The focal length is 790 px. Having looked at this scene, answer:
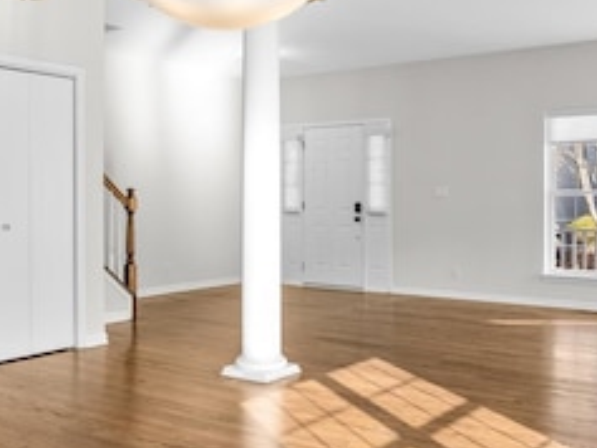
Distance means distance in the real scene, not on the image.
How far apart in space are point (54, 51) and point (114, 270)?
263 centimetres

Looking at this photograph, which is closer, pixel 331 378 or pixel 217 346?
pixel 331 378

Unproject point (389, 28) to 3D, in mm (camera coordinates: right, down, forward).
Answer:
(869, -1867, 7486)

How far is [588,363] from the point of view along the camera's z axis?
5.53 m

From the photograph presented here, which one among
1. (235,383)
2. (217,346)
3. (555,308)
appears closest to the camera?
(235,383)

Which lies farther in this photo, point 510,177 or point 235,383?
point 510,177

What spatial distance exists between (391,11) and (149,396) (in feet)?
12.8

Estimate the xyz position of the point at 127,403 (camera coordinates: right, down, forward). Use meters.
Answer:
(-0.96, 1.01, 4.53)

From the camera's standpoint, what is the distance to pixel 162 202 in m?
9.26

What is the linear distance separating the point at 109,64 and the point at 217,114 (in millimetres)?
1824

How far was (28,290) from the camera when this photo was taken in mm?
5762

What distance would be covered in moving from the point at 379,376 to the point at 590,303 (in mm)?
3841

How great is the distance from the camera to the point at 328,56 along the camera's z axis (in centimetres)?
892

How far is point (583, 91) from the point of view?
8106 mm

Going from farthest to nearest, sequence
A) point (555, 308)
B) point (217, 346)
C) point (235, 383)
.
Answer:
point (555, 308) > point (217, 346) > point (235, 383)

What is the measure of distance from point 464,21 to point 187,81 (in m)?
3.73

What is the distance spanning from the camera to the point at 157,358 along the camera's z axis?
576cm

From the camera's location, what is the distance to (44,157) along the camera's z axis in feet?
19.1

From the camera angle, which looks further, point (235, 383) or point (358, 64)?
point (358, 64)

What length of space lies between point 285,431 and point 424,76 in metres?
6.13

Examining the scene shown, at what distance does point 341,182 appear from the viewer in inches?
396

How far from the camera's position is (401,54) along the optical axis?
879cm

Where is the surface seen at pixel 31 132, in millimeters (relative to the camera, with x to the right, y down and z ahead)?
(-1915, -667, 5712)
